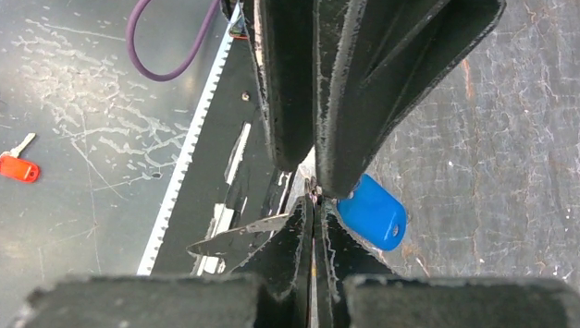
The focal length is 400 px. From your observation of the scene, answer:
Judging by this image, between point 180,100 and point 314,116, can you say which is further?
point 180,100

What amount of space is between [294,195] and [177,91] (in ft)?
0.606

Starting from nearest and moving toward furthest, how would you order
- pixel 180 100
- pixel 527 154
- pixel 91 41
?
1. pixel 527 154
2. pixel 180 100
3. pixel 91 41

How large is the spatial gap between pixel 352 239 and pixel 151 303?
0.071 metres

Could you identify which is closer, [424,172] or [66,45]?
[424,172]

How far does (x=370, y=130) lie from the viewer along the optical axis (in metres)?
0.124

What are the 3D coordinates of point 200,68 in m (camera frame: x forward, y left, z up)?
(0.477, 0.104, 0.112)

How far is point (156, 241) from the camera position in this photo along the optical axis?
439mm

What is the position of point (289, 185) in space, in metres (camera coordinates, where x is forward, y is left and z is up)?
(0.438, 0.000, -0.023)

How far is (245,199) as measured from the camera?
1.438 ft

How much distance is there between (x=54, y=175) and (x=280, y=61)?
440 millimetres

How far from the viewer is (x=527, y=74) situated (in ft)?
1.421

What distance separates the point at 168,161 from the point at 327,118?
0.376m

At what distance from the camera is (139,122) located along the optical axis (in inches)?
18.53

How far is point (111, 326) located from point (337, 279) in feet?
0.166

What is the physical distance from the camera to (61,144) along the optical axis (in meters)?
0.476

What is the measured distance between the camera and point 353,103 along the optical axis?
0.111 meters

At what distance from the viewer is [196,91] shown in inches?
18.54

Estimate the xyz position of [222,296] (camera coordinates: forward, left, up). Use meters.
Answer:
(0.033, 0.005, -0.011)

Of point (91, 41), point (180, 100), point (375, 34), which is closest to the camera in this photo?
point (375, 34)

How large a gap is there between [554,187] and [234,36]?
39.3cm

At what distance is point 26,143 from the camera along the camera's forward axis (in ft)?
1.571

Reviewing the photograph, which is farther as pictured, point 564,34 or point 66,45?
point 66,45
